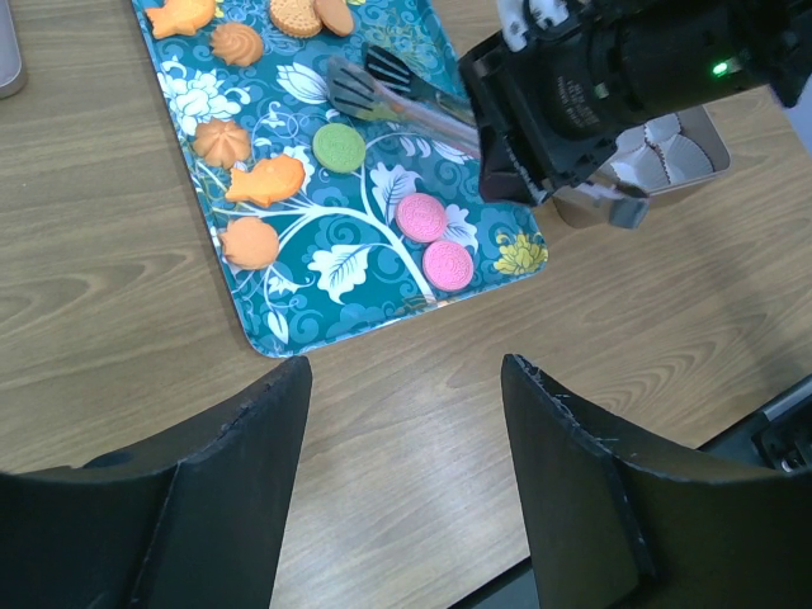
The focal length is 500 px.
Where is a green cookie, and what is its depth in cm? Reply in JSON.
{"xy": [339, 146], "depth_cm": 40.6}
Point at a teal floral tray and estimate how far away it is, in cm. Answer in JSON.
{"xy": [345, 278], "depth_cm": 37.9}
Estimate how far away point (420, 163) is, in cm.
43.3
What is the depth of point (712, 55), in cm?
20.5
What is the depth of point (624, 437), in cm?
8.5
